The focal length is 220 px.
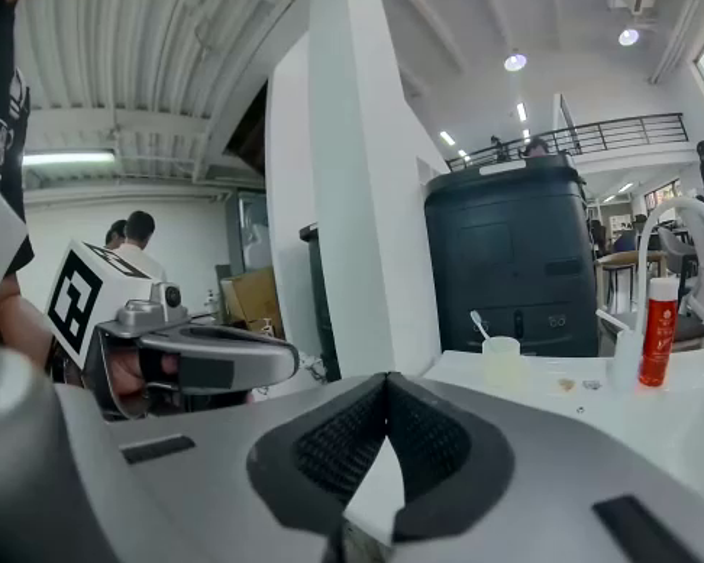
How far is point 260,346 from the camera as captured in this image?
14.5 centimetres

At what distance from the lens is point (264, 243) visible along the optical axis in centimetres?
209.3

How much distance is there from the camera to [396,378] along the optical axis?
0.350 ft

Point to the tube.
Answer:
(662, 330)

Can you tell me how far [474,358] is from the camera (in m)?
0.514

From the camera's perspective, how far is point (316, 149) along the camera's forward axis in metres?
0.547

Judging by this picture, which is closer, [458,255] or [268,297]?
[458,255]

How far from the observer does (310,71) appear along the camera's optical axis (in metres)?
0.527

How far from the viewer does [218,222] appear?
313.7 cm

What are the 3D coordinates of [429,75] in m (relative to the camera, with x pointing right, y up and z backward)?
(1.541, 4.597, -3.484)

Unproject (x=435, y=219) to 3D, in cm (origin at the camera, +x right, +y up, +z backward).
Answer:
(26.4, 20.1, -64.9)

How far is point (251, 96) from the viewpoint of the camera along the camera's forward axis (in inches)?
59.45

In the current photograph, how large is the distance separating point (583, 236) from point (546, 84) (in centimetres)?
594.3

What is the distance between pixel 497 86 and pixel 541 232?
19.050 feet

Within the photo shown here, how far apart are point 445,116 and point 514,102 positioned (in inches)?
71.53

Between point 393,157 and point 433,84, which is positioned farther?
point 433,84

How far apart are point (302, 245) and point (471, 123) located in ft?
19.549

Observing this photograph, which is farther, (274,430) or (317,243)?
(317,243)
